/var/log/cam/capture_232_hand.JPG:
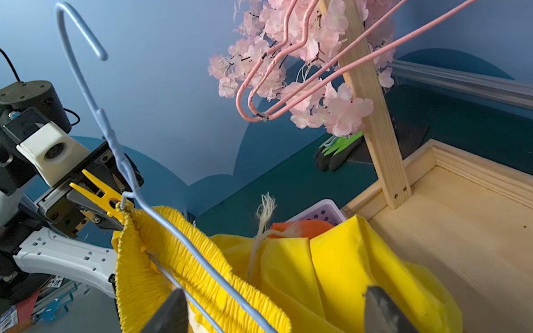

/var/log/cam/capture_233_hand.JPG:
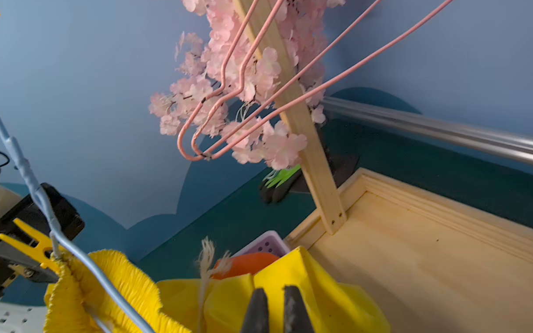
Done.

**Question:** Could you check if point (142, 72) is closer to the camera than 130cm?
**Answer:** yes

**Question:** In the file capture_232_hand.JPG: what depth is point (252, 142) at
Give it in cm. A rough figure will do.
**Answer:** 88cm or so.

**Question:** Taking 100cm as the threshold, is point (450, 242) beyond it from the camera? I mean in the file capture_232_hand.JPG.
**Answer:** no

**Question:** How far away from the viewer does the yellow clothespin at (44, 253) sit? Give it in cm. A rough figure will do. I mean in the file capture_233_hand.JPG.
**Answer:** It's roughly 29cm from the lens.

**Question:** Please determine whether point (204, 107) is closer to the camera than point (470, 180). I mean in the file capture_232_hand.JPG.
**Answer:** no

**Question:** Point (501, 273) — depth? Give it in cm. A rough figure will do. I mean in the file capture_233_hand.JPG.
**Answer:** Close to 42cm.

